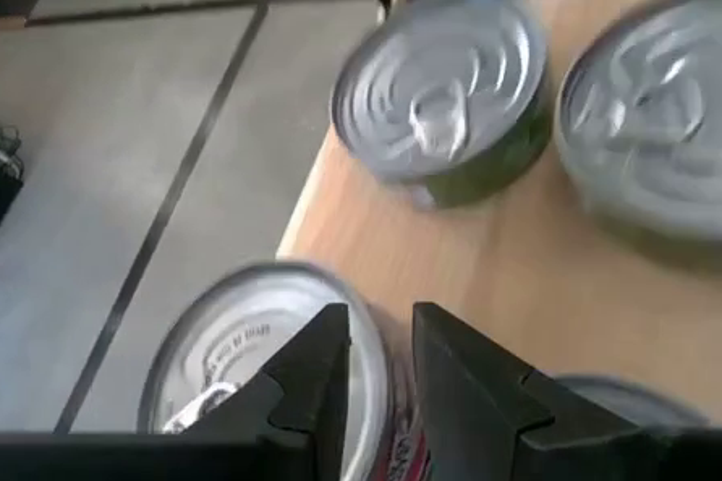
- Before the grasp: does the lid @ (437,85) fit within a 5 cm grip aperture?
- No.
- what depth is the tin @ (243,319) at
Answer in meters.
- About 0.159 m.
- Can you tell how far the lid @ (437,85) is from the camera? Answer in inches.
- About 7.7 in.
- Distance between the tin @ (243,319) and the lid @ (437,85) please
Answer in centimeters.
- About 11.2 cm.
